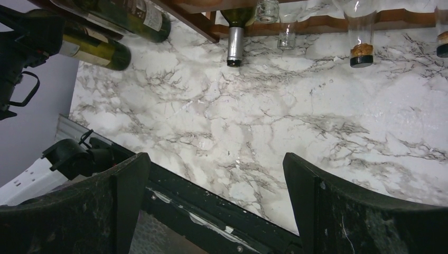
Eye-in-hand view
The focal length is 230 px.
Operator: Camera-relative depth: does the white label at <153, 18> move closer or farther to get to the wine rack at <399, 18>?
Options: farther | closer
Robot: closer
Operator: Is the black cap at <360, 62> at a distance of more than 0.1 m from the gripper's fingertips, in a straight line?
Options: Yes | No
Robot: Yes
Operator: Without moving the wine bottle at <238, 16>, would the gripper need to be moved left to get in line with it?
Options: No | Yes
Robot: No
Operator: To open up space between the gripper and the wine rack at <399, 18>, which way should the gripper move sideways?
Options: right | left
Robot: left
